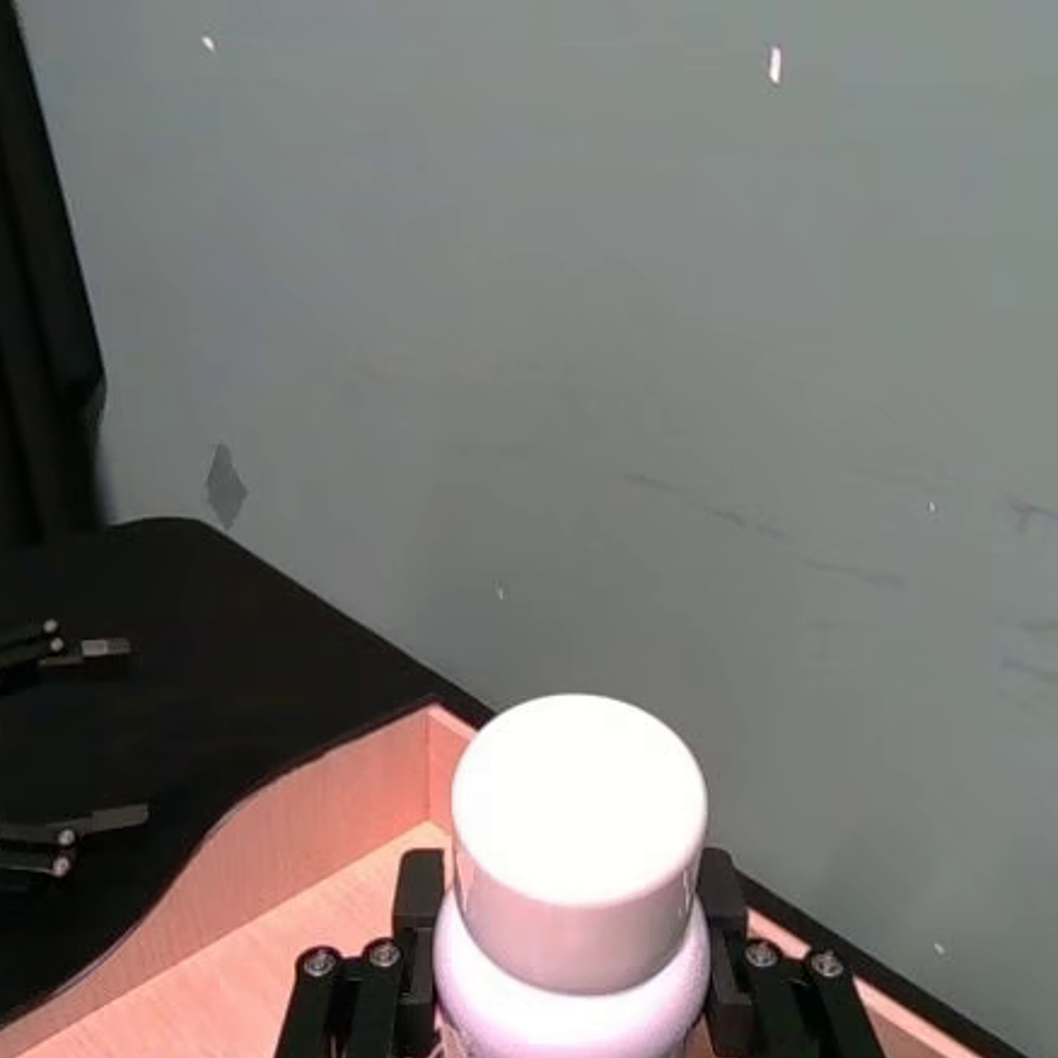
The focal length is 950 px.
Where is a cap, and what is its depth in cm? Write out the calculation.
Location: (578, 822)
Endpoints: (559, 991), (592, 695)
Size in the image = √((592 - 559)² + (991 - 695)²) = 298 px
Real size ≈ 4.0 cm
Distance = focal length × real size / size in the image = 950 × 4.0 / 298 = 12.8 cm
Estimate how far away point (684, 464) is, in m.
0.45
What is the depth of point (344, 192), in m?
0.57
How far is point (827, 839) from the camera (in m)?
0.45
